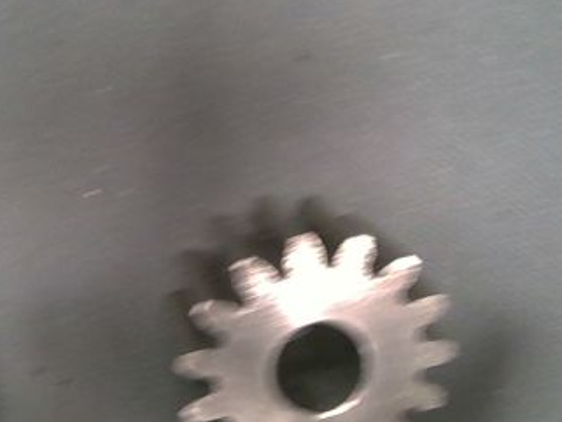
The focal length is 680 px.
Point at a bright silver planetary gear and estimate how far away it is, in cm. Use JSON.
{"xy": [338, 293], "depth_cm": 9.7}
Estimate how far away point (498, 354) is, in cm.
13.1
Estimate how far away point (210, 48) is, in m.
0.109
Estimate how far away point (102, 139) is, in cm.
11.0
